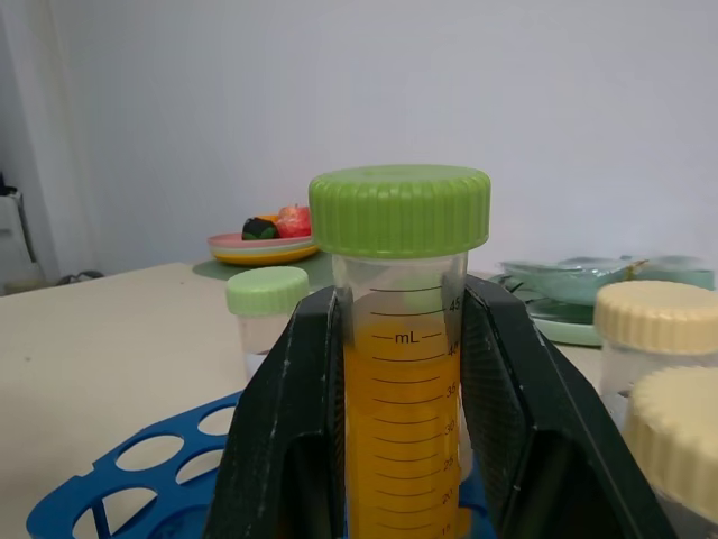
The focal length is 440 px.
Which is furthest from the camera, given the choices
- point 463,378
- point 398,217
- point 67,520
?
point 67,520

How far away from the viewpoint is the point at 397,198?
6.9 cm

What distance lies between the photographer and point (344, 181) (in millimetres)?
74

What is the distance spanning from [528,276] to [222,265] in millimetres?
518

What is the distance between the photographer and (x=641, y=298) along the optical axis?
13.4 cm

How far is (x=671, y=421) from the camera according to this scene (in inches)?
3.09

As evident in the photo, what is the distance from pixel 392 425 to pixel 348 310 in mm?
25

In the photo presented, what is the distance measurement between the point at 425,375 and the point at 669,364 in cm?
8.7

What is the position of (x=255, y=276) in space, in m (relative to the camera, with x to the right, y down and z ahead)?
(-0.042, 0.003, 0.188)

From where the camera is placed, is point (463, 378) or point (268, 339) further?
point (268, 339)

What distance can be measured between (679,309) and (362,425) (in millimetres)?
96

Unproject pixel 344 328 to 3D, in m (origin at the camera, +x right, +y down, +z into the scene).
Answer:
(-0.002, 0.012, 0.088)

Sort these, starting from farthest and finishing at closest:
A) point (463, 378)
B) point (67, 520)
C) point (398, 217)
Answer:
point (67, 520) > point (463, 378) > point (398, 217)

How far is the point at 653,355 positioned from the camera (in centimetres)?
12.7

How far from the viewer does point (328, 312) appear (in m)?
0.084

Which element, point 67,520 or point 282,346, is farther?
point 67,520

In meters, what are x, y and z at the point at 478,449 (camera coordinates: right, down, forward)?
(0.023, 0.033, 0.080)

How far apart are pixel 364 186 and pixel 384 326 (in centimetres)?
2.6

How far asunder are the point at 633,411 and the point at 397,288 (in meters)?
0.053

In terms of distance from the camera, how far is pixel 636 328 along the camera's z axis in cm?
12.9

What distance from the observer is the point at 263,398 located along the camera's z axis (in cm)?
6.4

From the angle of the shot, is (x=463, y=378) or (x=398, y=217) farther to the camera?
(x=463, y=378)

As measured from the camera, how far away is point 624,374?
136mm
